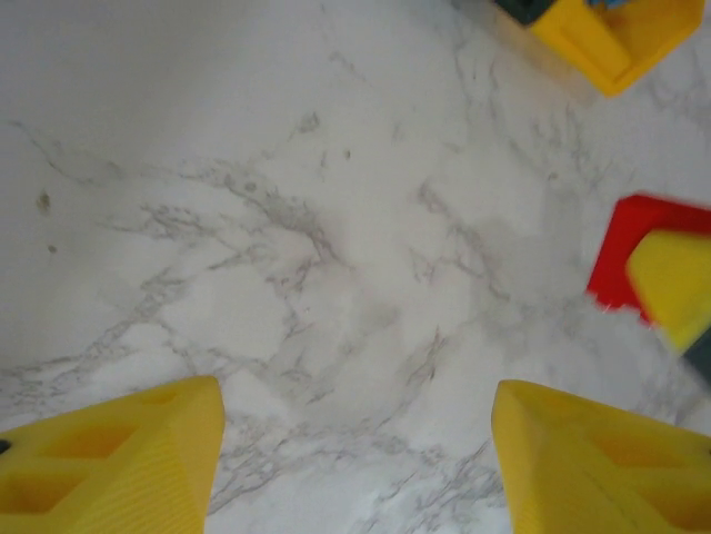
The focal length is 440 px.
Between the yellow rectangular plastic bin seen at x=600, y=40 and the spot at pixel x=248, y=465, the one that comes first in depth is the spot at pixel x=248, y=465.
The spot at pixel x=357, y=442 sits 251 mm from the camera.
Measured from the camera, the spot at pixel x=594, y=75 is 311 mm away.
Going straight from the yellow rectangular plastic bin seen at x=600, y=40 to the spot at pixel x=248, y=465 covers 339 mm.
Measured from the camera, the closer of the spot at pixel x=356, y=322 and the spot at pixel x=501, y=325 is the spot at pixel x=356, y=322.
From the viewpoint of this photo, the spot at pixel x=112, y=378 is 171 mm away.
